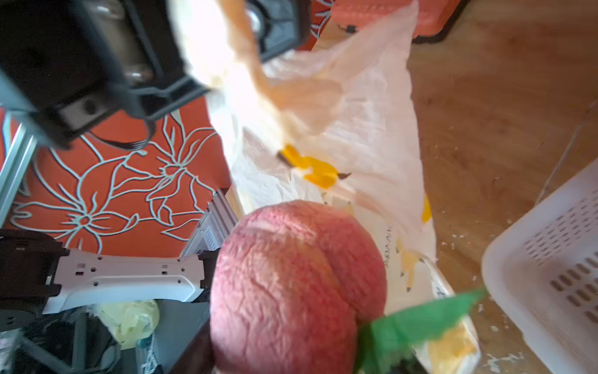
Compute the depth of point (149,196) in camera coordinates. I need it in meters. Approx. 0.662 m
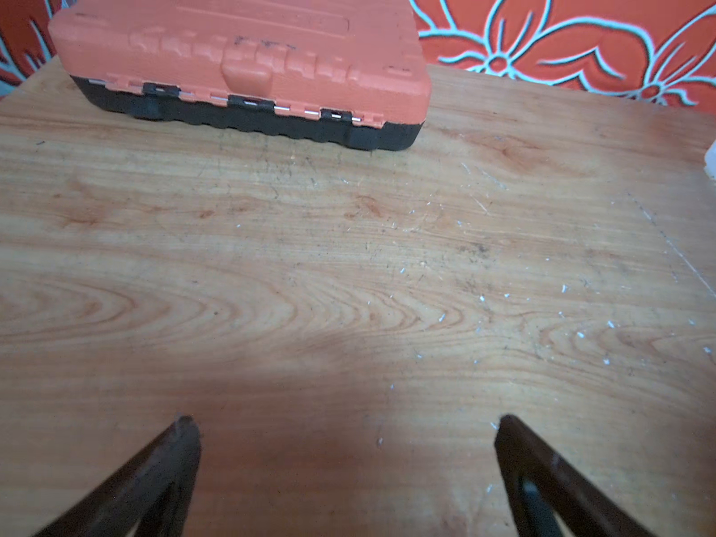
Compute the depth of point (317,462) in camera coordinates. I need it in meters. Approx. 0.134 m
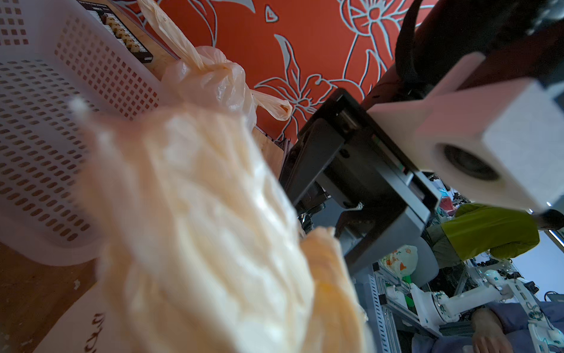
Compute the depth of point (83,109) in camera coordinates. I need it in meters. Approx. 0.347 m
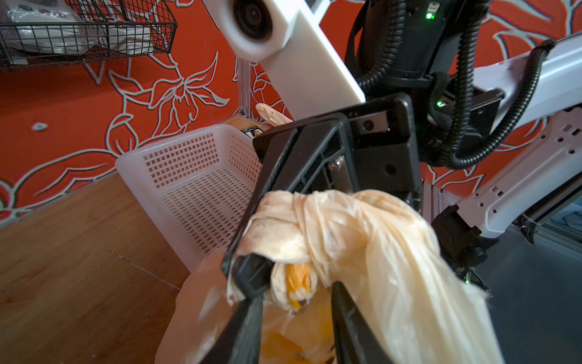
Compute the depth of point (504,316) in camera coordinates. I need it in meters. Approx. 0.392 m
